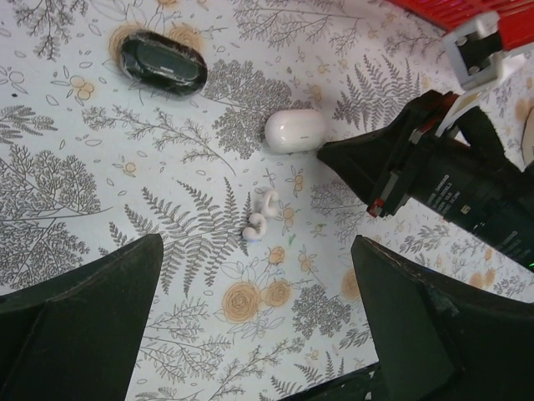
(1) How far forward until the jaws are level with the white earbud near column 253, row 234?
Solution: 8.9 cm
